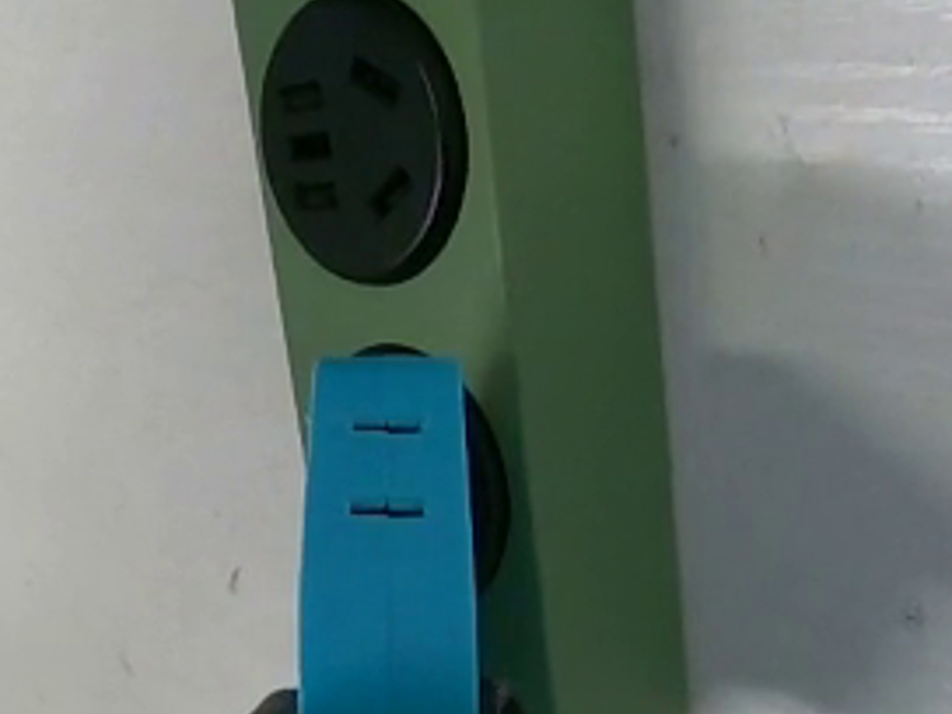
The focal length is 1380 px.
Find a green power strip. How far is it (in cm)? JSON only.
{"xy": [491, 148], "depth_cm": 16.1}
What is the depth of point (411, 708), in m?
0.13
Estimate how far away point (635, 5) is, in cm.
17.3
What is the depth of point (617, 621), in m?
0.19
